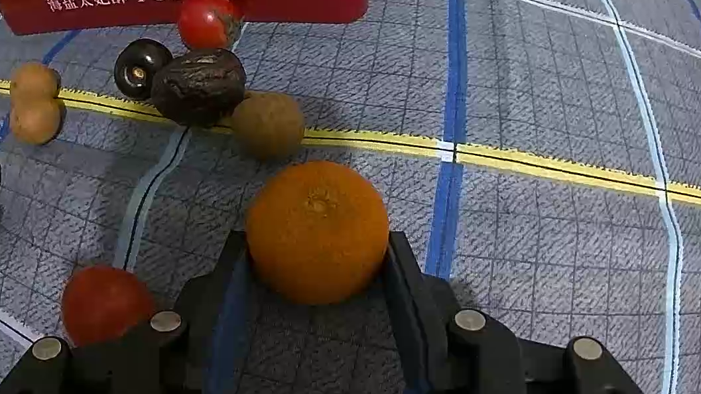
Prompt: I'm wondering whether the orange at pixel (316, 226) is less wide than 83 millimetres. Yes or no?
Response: Yes.

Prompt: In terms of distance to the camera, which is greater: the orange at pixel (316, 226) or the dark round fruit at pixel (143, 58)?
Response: It's the dark round fruit.

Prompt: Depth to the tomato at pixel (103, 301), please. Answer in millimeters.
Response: About 100 millimetres from the camera.

